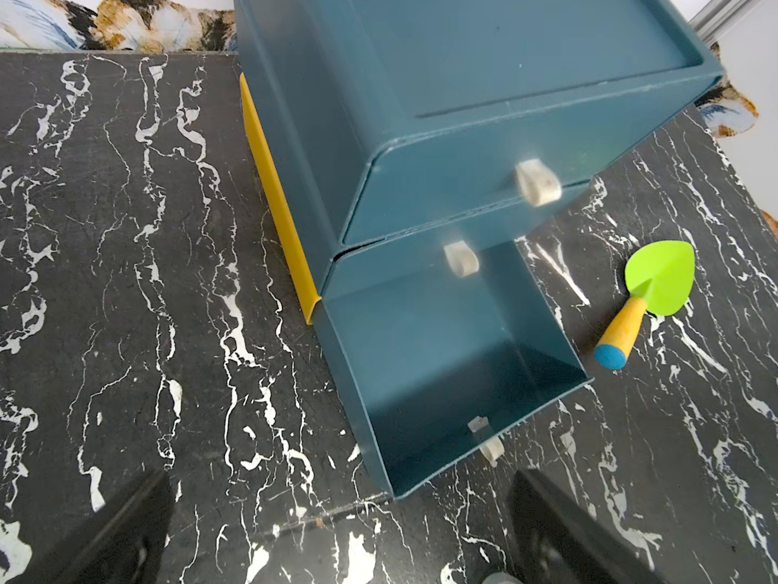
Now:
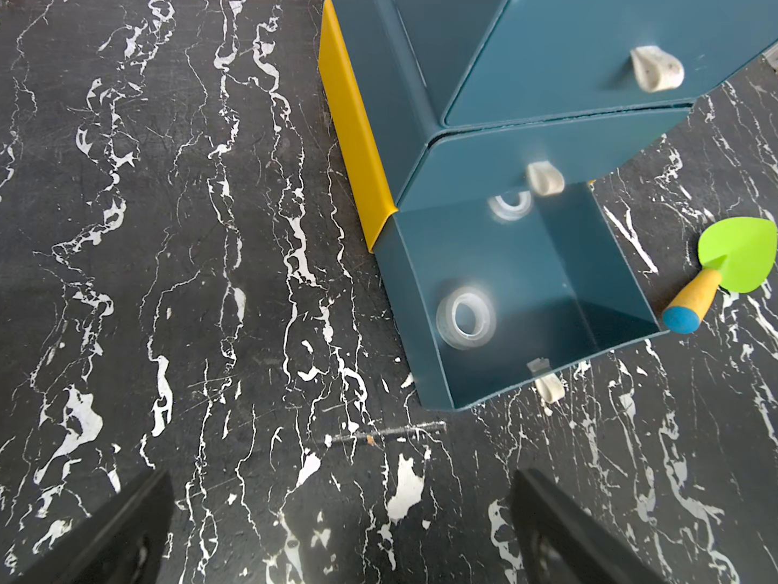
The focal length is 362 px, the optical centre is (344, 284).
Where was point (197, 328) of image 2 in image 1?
[131, 430]
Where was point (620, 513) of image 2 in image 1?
hidden
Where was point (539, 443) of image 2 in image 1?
[486, 497]
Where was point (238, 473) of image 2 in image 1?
[183, 582]
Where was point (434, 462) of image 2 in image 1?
[384, 534]
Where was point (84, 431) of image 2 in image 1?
[11, 565]
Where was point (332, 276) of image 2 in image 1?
[272, 353]
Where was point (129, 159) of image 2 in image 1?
[48, 252]
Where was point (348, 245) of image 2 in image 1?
[286, 317]
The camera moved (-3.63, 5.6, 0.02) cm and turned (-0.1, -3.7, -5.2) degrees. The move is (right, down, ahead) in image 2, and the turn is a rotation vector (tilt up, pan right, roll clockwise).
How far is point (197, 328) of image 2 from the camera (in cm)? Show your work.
Match in image 1: (131, 430)
Lens distortion: small, but non-square pixels can throw off triangulation
Estimated depth ≈ 28.0 cm
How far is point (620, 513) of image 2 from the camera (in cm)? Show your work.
Match in image 1: hidden, so can't triangulate
Estimated depth ≈ 28.8 cm
